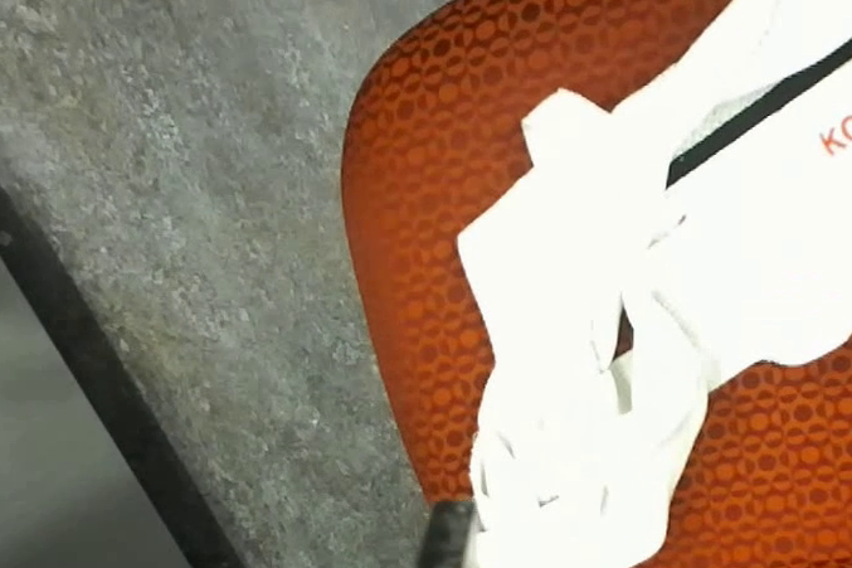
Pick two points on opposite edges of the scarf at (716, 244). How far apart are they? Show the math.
True size ~ 23.3 cm
Opposite edges: (556, 92), (829, 351)
Size in pixels = sqrt((829 - 556)**2 + (351 - 92)**2) = 376 px
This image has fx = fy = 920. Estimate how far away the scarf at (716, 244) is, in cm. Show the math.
Depth = focal length * true size / size in pixels = 920 * 23.3 / 376 = 57.0 cm
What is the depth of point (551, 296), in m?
0.57
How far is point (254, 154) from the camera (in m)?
1.12
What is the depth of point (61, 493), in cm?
104.0
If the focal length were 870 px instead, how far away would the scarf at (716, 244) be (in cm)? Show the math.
Depth = focal length * true size / size in pixels = 870 * 23.3 / 376 = 53.9 cm
